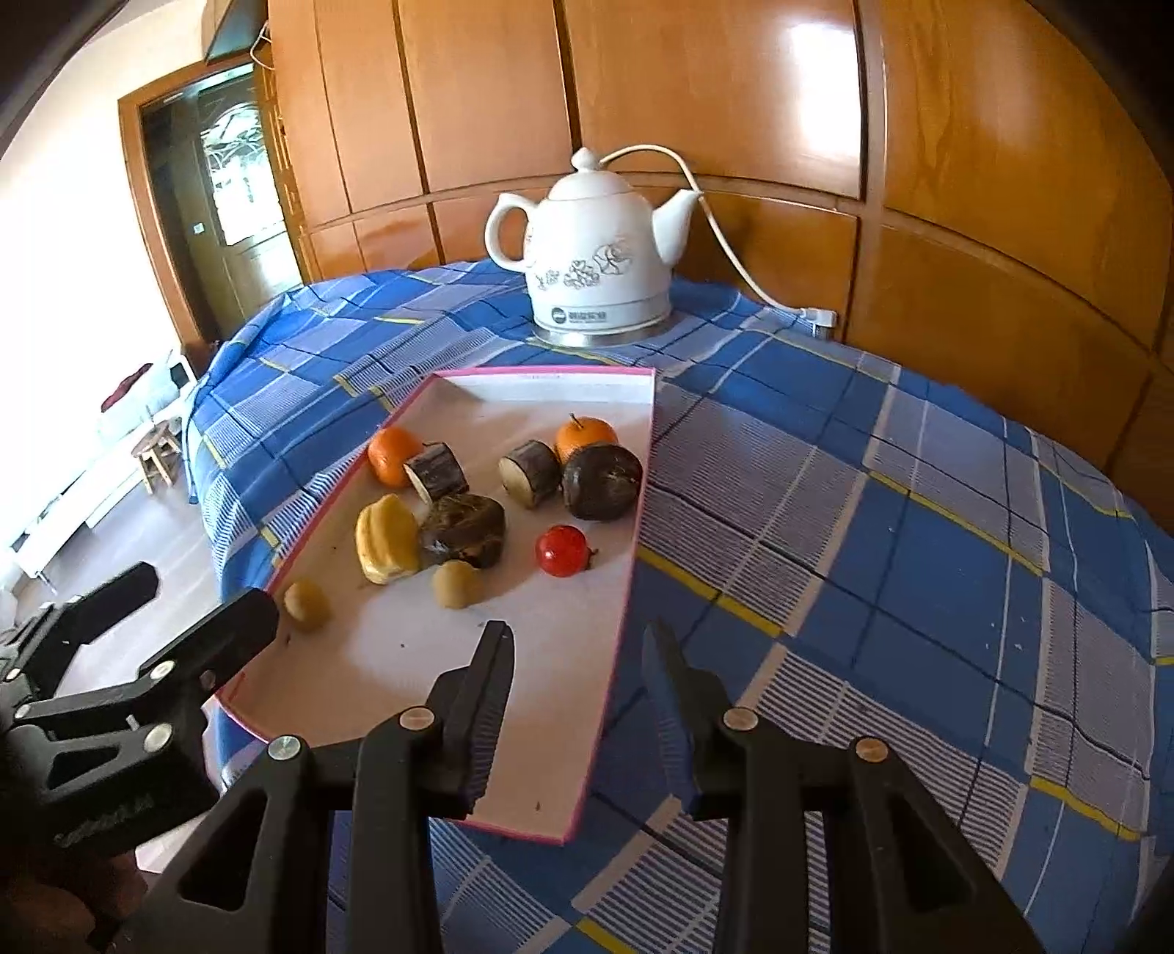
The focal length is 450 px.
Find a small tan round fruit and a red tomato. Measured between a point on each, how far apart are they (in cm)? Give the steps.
Small tan round fruit: pixel (458, 588), depth: about 21.0 cm
Red tomato: pixel (560, 551), depth: about 21.6 cm
Offset across the image: about 5.2 cm
Depth offset = 21.6 - 21.0 = 0.6 cm
Straight-line distance = sqrt(offset across the image^2 + depth offset^2) = sqrt(5.2^2 + 0.6^2) = 5.2 cm
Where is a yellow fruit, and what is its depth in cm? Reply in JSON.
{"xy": [385, 531], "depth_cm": 23.0}
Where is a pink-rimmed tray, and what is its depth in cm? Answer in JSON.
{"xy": [323, 687], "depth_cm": 19.2}
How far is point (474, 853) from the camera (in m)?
0.141
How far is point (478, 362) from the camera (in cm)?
41.7
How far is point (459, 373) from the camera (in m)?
0.352
